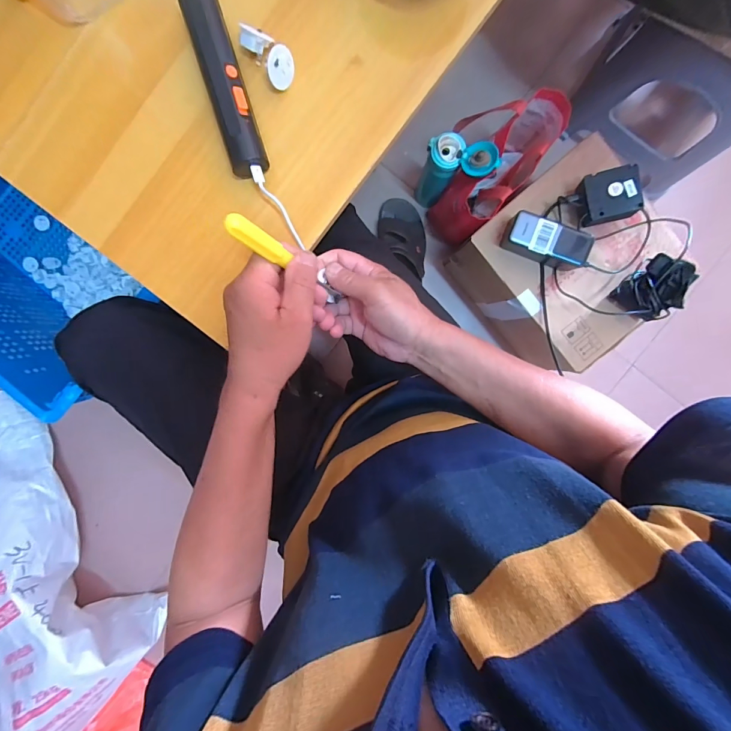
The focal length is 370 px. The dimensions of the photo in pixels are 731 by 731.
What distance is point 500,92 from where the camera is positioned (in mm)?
835

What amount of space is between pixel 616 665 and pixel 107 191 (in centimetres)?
51.9

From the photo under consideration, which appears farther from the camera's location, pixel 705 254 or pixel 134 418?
pixel 705 254

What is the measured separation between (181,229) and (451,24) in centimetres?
33.5

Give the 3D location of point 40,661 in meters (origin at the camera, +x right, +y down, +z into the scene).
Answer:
(-0.606, 0.551, 0.690)

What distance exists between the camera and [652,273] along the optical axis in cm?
59.8

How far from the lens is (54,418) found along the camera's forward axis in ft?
1.917

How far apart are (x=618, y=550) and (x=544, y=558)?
3.5cm

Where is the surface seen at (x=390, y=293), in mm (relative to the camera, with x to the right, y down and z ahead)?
(22, -64, 332)

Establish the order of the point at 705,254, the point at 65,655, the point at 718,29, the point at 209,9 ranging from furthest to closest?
the point at 705,254, the point at 65,655, the point at 718,29, the point at 209,9

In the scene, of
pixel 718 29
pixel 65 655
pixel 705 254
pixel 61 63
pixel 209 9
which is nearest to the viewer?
pixel 209 9

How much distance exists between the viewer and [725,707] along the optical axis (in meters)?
0.126

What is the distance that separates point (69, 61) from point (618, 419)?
2.051ft

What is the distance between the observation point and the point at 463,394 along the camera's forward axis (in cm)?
37.0

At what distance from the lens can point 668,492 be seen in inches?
9.35

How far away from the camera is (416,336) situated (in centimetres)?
33.9

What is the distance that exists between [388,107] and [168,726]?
0.527 m

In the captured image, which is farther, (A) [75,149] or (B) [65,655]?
(B) [65,655]

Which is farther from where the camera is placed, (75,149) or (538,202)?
(538,202)

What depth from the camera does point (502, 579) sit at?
19.9cm

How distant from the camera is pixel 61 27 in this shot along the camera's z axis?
1.174 feet

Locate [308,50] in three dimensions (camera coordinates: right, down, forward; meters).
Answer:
(-0.055, -0.308, 0.362)

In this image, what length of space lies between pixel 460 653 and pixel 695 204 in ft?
4.103
